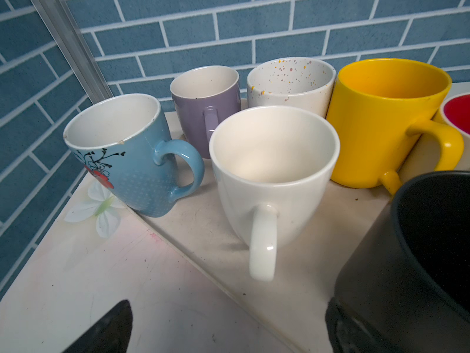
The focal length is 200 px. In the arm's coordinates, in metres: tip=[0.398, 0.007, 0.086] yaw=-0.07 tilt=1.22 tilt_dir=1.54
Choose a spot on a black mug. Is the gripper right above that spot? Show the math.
Black mug: pixel (426, 286)
Going straight down, the gripper lands at: (238, 333)
Gap right in the picture ≈ 0.075 m
Gap up in the picture ≈ -0.003 m
Picture right, in the arm's axes = (cos(yaw), sin(yaw)) = (cos(-0.07), sin(-0.07)) = (0.998, -0.070)
Picture up, in the arm's axes = (-sin(yaw), cos(yaw)) = (0.070, 0.998)
Move = gap right * picture right + gap up * picture up = 0.075 * (0.998, -0.070) + (-0.003) * (0.070, 0.998) = (0.075, -0.008) m
New position = tip + move = (0.398, 0.007) + (0.075, -0.008) = (0.473, -0.001) m
Length of the move = sqrt(0.075^2 + (-0.008)^2) = 0.075 m
Lined up (within 0.02 m)? 0.075 >= 0.02, so no
